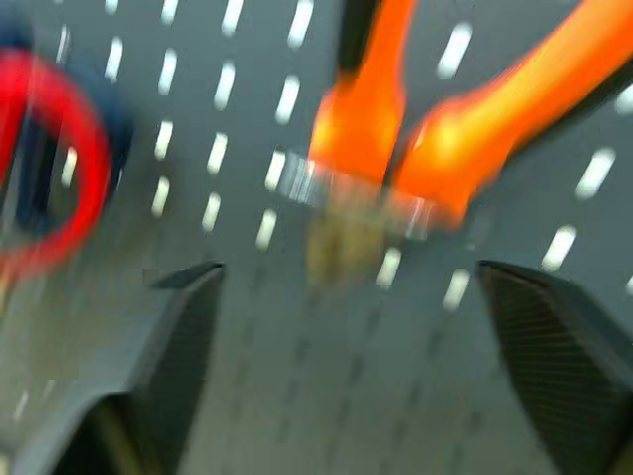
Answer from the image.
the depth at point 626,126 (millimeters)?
104 mm
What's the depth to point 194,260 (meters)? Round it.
0.15 m
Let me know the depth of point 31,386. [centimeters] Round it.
20 cm
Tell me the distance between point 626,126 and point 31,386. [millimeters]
275 mm
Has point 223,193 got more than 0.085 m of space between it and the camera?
yes
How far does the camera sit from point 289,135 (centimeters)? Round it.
13 cm
